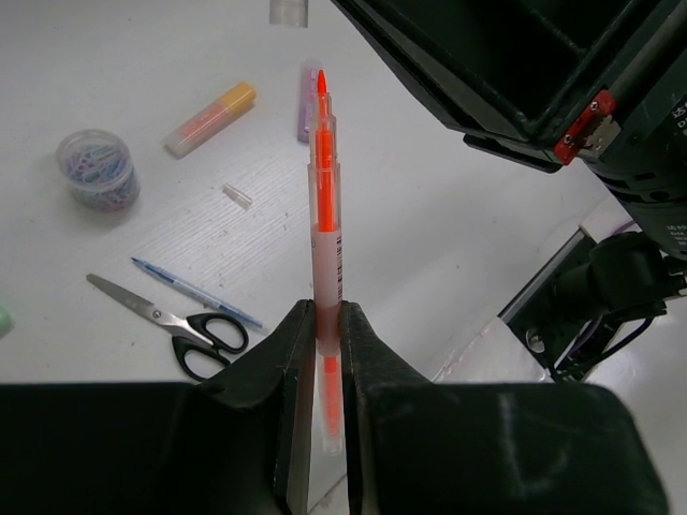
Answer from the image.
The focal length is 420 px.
Would you say the surface at (584,270) is behind the surface at (541,480), depth-wise, from the camera's view? True or false?
True

Would you say the surface at (439,470) is behind the surface at (417,210), depth-wise, from the camera's view? True or false?
False

Would you say the surface at (162,176) is behind the surface at (545,150), depth-wise, from the camera's view? True or false?
True

Could you estimate how far the surface at (163,85) is from the camera? Round it.
46 cm

